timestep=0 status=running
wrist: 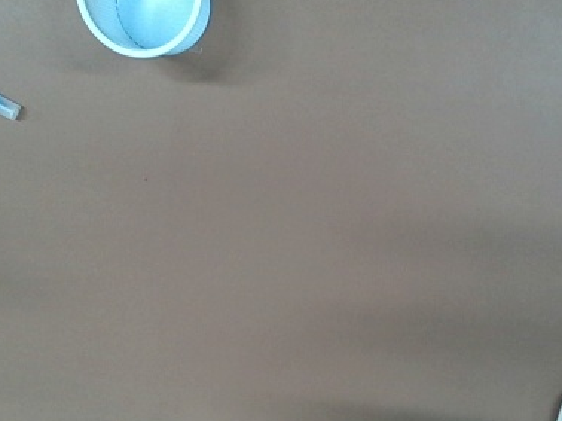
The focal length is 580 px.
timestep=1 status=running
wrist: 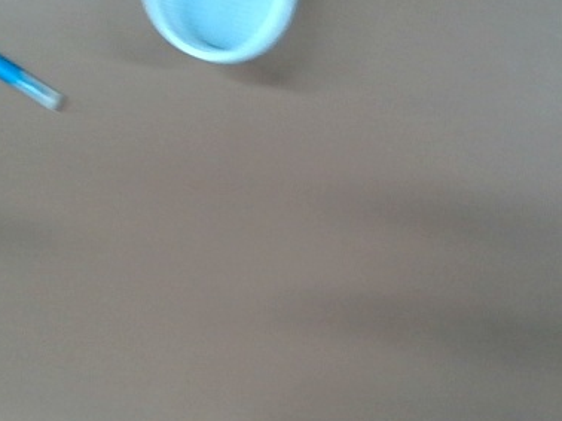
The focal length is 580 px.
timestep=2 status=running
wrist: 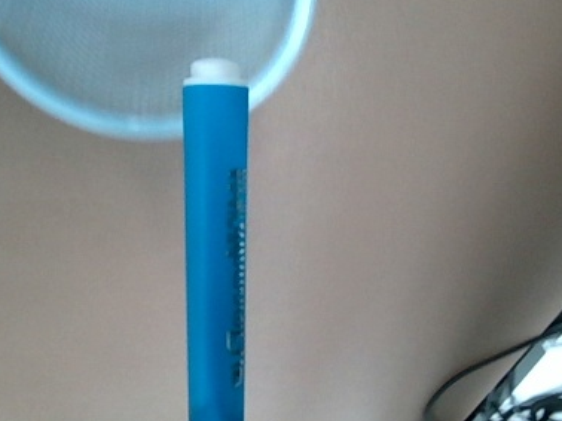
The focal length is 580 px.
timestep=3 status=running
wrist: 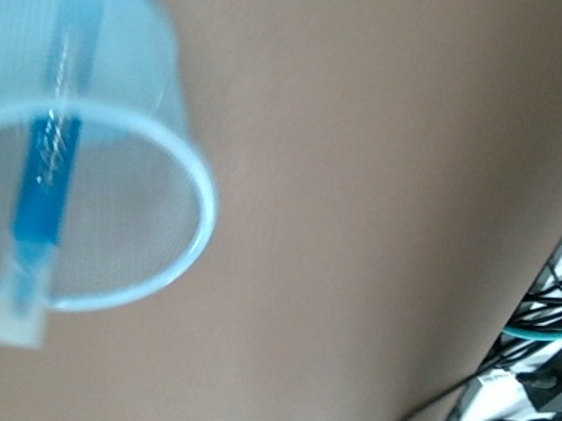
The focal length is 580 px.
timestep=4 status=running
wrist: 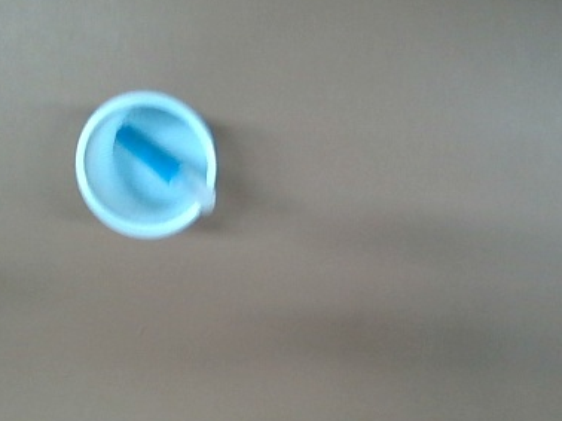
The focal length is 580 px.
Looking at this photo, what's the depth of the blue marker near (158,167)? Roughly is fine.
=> 43 cm.
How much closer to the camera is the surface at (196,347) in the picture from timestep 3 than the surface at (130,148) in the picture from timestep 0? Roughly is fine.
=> 11 cm.
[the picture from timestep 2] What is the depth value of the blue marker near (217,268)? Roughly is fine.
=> 13 cm.
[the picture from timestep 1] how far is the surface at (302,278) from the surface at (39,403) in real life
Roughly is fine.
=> 29 cm.
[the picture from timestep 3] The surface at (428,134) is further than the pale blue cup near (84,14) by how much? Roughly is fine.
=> 14 cm.
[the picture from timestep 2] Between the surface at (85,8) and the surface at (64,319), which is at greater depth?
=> The surface at (64,319).
